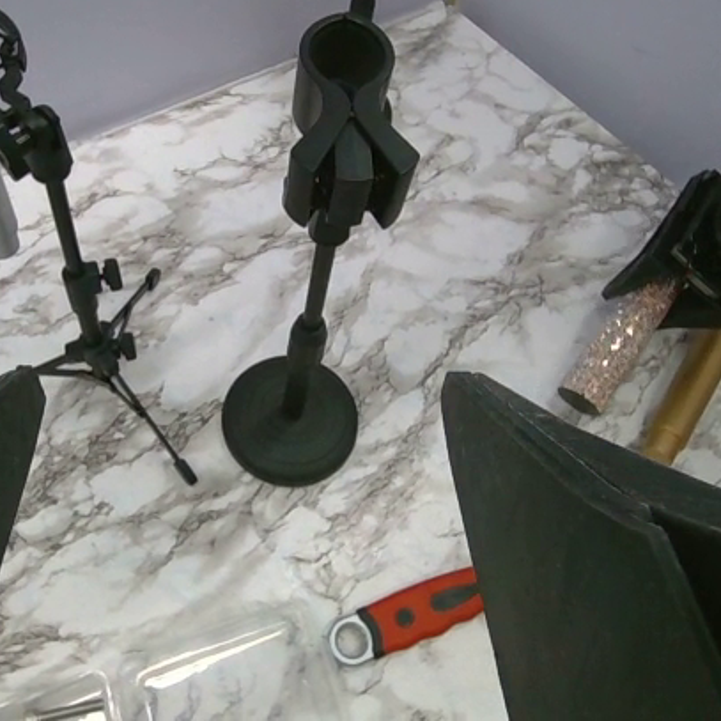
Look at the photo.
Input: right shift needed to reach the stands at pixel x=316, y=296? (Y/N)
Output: Y
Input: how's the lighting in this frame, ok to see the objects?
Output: Yes, the scene is evenly lit and the objects are easy to see.
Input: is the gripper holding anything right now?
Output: No, the jaws are open with nothing held between them.
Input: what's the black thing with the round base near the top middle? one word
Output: Stand
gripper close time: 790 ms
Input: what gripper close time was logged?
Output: The logged gripper close time is 790 ms.
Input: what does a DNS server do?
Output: Translates domain names to IP addresses
